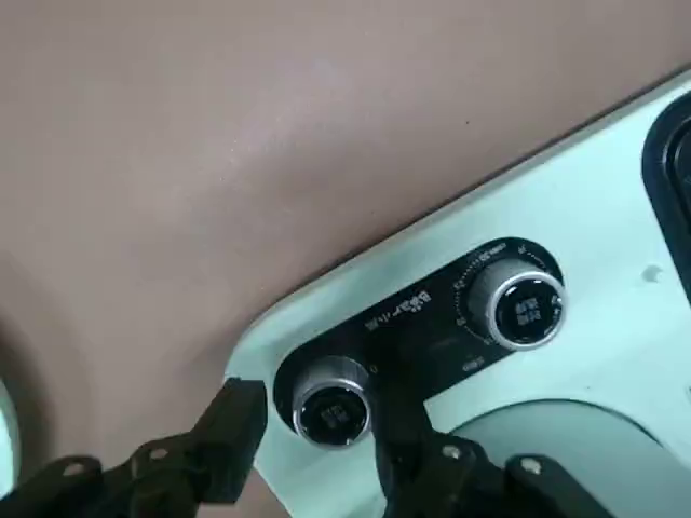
How wide is the smaller silver knob near column 516, row 301, so I know how far to open the claw (cm)? No need to be exact.
4 centimetres
